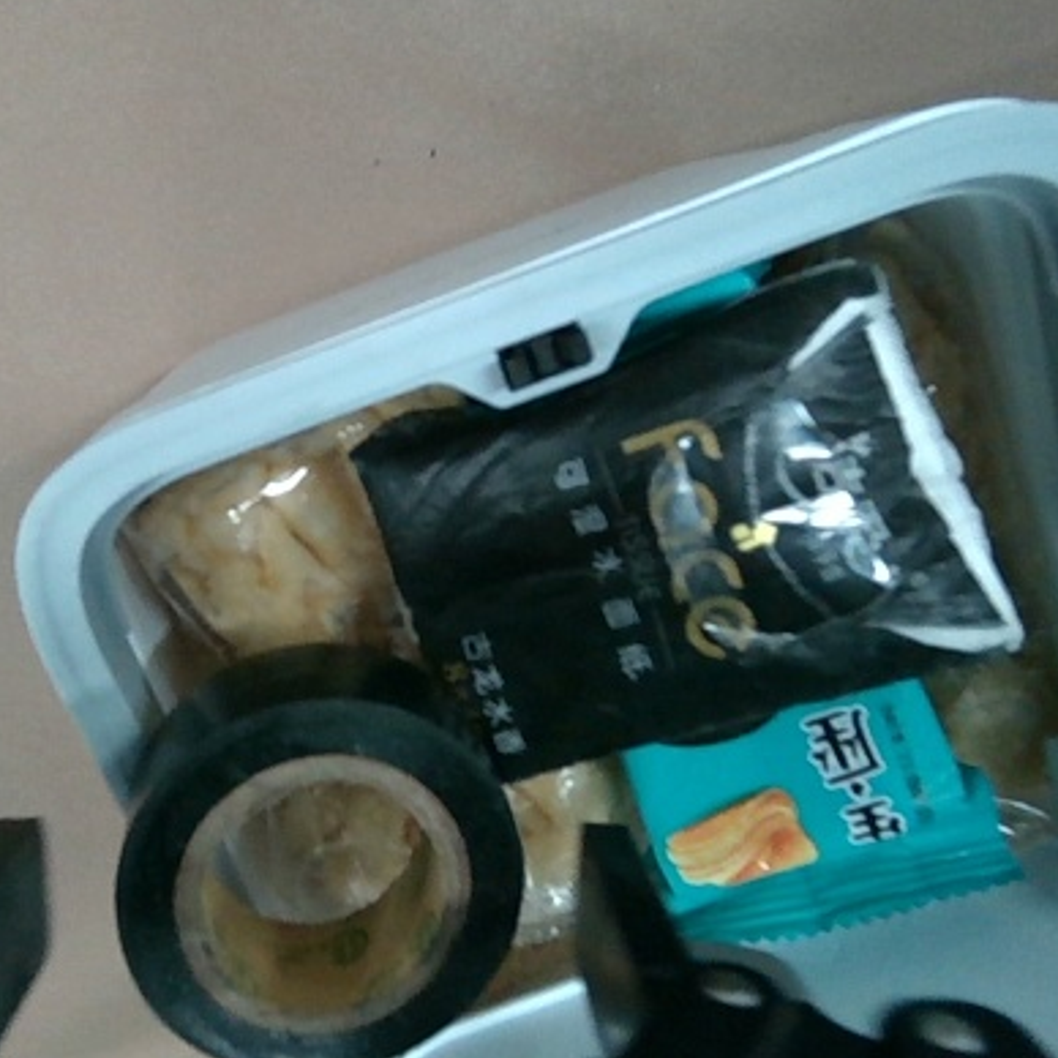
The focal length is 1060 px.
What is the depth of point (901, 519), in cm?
13.6
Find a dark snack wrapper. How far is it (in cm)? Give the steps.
Position in the image: (696, 549)
Endpoints: (422, 638), (949, 446)
Apparent size = sqrt((949 - 422)**2 + (638 - 446)**2) = 561 px
Physical size ~ 7.2 cm
Depth = focal length * physical size / apparent size = 1060 * 7.2 / 561 = 13.6 cm
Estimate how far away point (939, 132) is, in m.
0.118
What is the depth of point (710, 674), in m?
0.143
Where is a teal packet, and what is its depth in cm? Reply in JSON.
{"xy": [819, 824], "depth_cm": 16.4}
